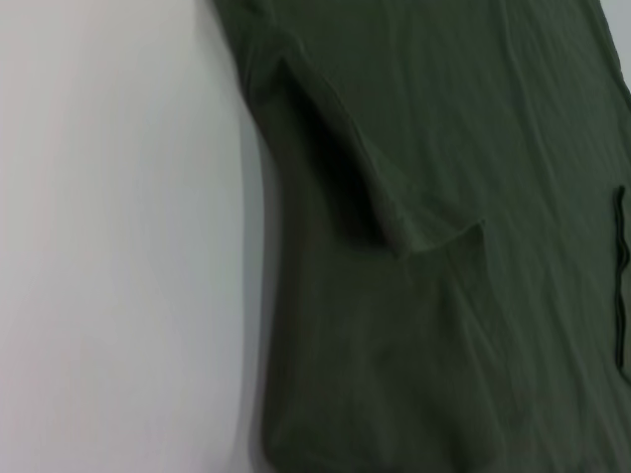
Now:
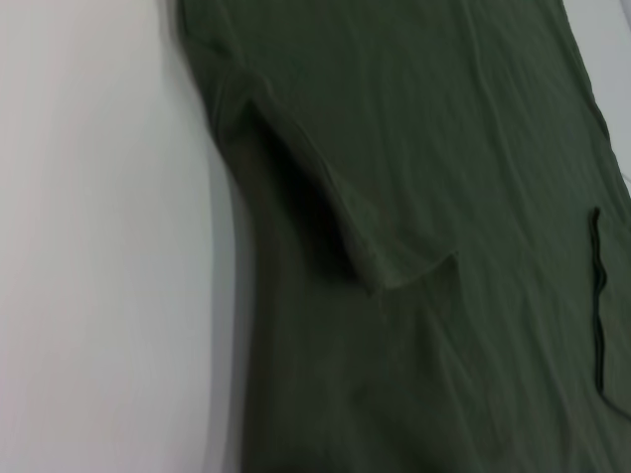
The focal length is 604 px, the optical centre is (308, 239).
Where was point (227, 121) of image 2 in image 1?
[258, 81]
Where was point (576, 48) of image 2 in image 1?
[606, 24]
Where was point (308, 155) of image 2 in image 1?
[339, 116]
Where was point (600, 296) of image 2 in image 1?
[623, 274]
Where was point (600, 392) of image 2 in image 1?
[620, 368]
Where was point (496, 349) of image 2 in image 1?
[517, 320]
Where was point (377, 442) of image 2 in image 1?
[399, 402]
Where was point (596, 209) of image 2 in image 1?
[621, 187]
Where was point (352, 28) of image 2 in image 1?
out of view
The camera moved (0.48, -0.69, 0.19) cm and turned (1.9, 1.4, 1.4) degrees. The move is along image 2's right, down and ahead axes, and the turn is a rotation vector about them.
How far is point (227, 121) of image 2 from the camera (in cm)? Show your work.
Same point in image 1: (258, 81)
Lens distortion: small
Without the rotation = (258, 81) rotated by (-1.9, -1.4, -1.4) degrees = (240, 103)
Disparity in y = 103 - 121 = -18 px
Pixels from centre = 103 - 239 = -136 px
Depth = (focal length × move down - pixels from centre × move ahead) / disparity = (604 × (-0.69) - (-136) × 0.19) / (-18) = (-416.76 - (-25.84)) / (-18) = -390.92 / (-18) = 21.7 cm
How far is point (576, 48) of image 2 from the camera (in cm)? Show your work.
Same point in image 1: (606, 24)
Lens distortion: small
Without the rotation = (606, 24) rotated by (-1.9, -1.4, -1.4) degrees = (580, 42)
Disparity in y = 42 - 48 = -6 px, too small to triangulate
Depth by eye ≈ 61.3 cm
